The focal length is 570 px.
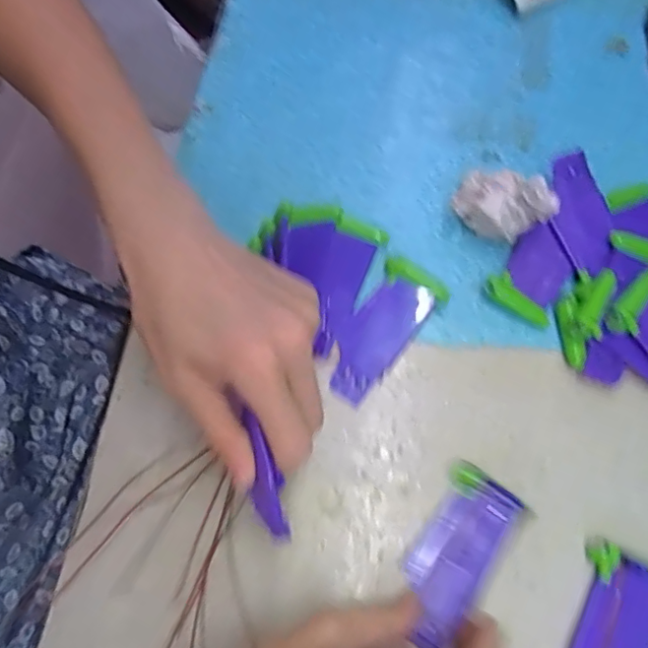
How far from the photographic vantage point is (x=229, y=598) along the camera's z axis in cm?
29.2

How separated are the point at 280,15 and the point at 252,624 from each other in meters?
0.411

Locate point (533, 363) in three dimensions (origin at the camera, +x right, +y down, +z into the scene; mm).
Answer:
(121, 23, 330)

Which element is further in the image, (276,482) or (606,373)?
(606,373)

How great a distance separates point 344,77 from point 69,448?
34.2cm

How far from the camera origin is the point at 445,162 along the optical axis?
1.249ft

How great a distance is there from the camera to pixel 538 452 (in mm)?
310

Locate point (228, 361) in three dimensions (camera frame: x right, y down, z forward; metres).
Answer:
(-0.040, 0.016, 0.239)

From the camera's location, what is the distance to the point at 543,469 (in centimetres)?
30.7

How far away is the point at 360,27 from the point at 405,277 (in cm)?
21.1

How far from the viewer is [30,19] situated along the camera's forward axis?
31.0cm

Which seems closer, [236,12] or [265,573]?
[265,573]

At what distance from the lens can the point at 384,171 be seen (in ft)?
1.249

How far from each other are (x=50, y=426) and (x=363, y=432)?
0.252 metres

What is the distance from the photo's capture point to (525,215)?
32.3 cm

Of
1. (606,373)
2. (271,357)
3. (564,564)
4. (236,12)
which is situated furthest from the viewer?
(236,12)

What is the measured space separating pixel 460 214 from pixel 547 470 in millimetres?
157

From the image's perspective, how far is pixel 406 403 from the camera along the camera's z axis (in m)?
0.323

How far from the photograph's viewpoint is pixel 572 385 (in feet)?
1.065

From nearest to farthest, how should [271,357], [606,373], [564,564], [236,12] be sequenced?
[271,357]
[564,564]
[606,373]
[236,12]

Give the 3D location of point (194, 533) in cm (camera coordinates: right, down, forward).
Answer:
(-6.9, 11.1, 30.2)

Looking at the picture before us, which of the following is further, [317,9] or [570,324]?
[317,9]

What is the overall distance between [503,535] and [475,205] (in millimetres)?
185
